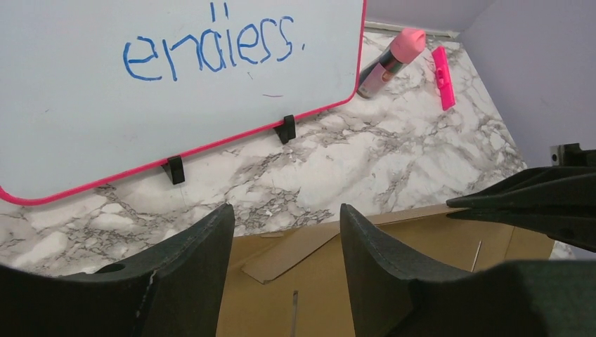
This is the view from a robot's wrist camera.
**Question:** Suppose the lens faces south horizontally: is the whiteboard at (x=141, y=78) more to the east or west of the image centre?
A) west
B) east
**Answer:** B)

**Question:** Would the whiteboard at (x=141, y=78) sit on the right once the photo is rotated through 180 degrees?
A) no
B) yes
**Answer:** B)

